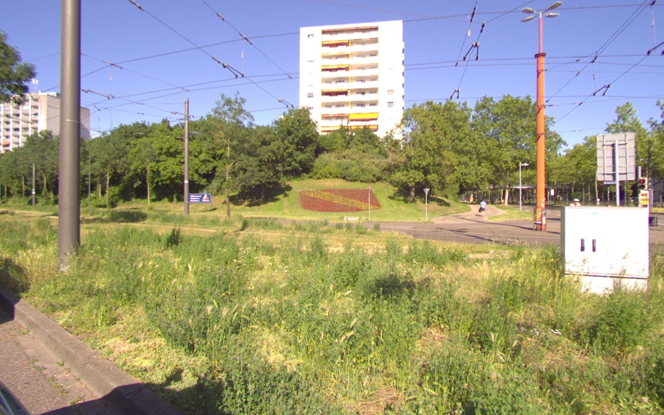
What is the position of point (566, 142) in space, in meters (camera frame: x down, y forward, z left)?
(-10.91, 70.47, -40.20)

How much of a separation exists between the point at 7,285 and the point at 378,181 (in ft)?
164

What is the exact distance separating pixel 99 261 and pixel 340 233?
469 inches

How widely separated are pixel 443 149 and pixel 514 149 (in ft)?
94.4

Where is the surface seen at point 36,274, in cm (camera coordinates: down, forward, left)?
(105, 652, 478)

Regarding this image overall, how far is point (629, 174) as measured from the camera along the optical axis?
95.6 ft

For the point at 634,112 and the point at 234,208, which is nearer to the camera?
the point at 234,208

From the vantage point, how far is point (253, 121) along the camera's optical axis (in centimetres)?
2481

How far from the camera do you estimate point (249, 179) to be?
42.6 m

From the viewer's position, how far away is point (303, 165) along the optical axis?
5243cm

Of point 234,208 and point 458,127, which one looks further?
point 458,127

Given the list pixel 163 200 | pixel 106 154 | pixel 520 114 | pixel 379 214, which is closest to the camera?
pixel 106 154

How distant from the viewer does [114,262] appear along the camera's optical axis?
722 cm

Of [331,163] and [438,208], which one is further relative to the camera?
[331,163]

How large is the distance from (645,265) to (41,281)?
923cm

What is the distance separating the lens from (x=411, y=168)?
1812 inches

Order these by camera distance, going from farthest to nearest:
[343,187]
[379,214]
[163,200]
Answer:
[163,200], [343,187], [379,214]

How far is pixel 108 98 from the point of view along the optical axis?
51.5 feet

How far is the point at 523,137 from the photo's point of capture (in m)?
68.1

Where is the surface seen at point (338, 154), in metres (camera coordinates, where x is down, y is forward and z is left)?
(-7.25, 57.34, -0.95)

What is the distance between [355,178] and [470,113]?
33.5 m

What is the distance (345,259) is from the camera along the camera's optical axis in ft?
32.1

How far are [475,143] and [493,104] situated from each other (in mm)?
10196
